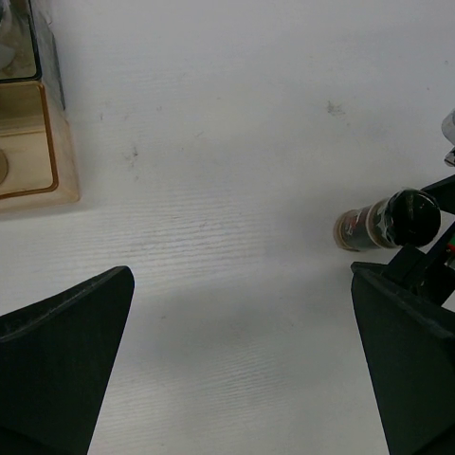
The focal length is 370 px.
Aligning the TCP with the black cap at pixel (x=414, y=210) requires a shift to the right.
